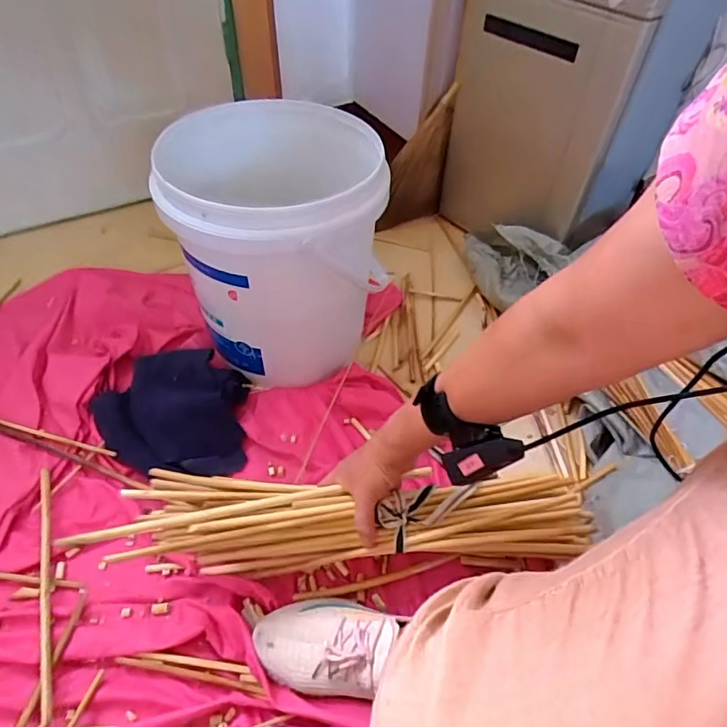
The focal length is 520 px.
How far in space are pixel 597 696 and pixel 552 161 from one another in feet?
2.977

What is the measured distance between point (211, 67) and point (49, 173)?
1.192 feet

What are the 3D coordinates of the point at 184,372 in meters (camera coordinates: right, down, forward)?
(-0.253, 0.013, 0.734)

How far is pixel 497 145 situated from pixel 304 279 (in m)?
0.519

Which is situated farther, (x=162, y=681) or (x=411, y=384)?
(x=411, y=384)

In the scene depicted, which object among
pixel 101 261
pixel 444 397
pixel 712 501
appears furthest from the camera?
pixel 101 261

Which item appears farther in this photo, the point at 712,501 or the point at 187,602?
the point at 187,602

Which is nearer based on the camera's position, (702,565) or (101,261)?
(702,565)

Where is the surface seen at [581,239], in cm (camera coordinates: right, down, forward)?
(38.7, -22.0, 92.0)

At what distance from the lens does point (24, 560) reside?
23.85 inches

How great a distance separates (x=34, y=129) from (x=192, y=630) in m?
0.876

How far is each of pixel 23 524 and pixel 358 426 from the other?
0.438 meters

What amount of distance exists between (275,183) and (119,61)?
391 millimetres

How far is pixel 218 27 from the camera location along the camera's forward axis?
3.085 ft

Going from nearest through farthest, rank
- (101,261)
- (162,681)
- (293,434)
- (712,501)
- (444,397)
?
(712,501)
(444,397)
(162,681)
(293,434)
(101,261)

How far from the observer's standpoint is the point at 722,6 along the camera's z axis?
742mm

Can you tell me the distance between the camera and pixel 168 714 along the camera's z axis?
50.9 centimetres

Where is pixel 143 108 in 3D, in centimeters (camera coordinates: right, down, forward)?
(-41.2, -47.6, 97.0)

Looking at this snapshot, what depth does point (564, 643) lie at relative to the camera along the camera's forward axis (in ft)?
0.555

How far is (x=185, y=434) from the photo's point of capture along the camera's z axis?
2.304 ft

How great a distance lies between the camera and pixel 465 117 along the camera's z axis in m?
0.922

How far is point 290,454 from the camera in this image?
28.10 inches

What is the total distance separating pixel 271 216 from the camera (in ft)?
1.801
